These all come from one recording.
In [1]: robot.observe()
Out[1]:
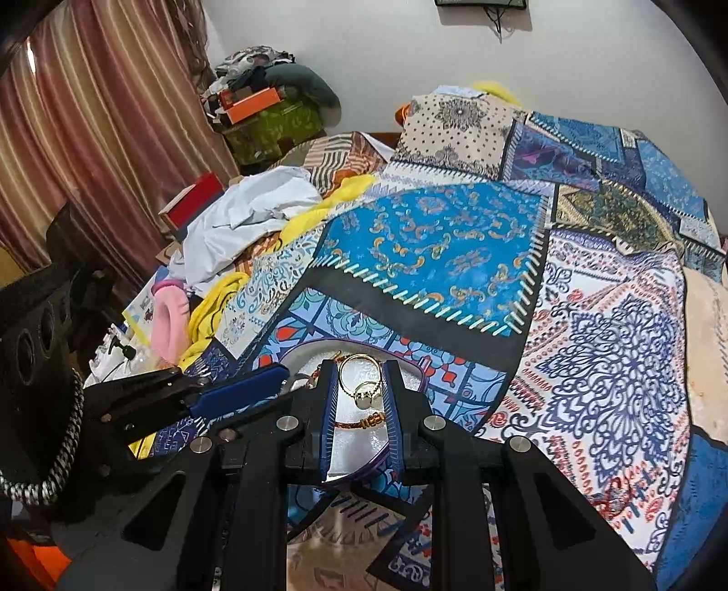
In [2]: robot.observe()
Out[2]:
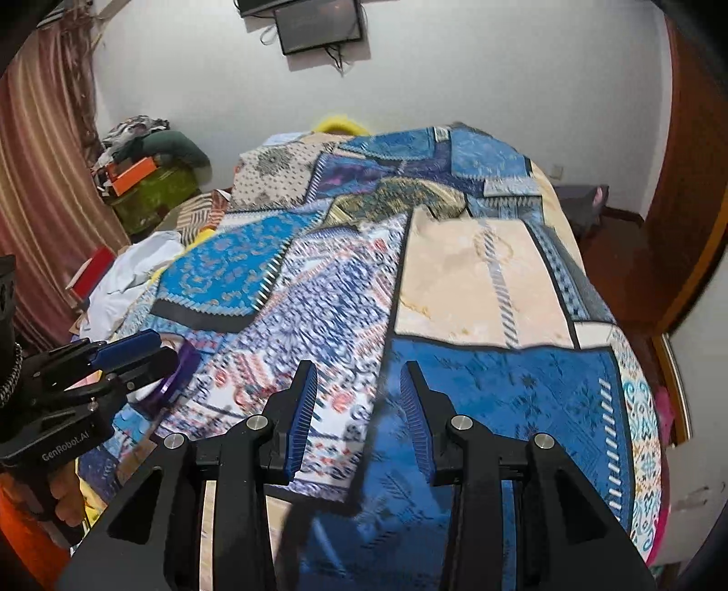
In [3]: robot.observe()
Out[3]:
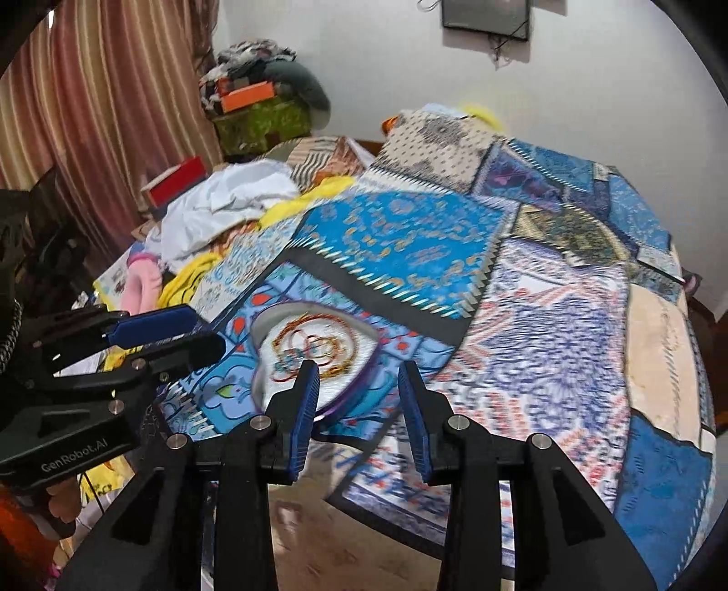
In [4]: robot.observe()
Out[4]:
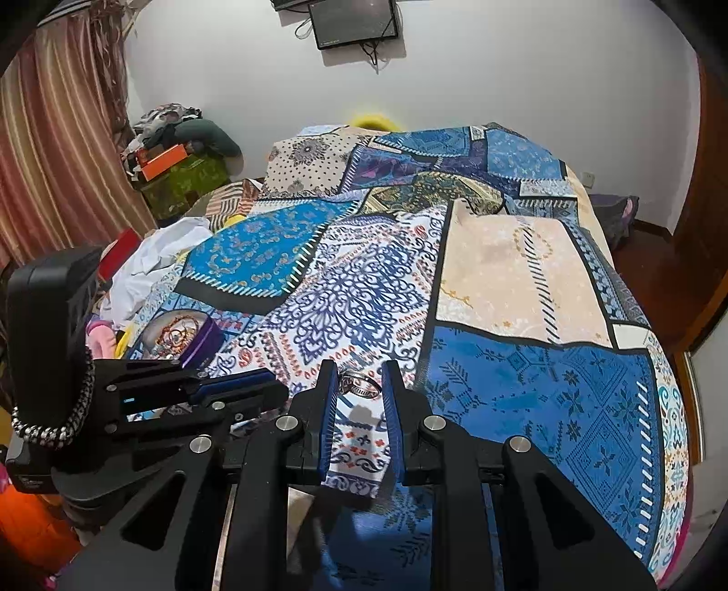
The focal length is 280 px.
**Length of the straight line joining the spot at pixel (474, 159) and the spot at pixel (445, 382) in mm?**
617

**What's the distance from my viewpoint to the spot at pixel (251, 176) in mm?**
1685

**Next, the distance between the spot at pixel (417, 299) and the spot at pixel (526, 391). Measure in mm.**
113

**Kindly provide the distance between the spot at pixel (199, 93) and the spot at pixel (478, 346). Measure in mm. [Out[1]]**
2050

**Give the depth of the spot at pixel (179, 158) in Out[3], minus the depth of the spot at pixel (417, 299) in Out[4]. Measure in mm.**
1114

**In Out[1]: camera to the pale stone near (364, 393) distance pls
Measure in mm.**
172

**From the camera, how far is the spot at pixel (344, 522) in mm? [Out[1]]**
123

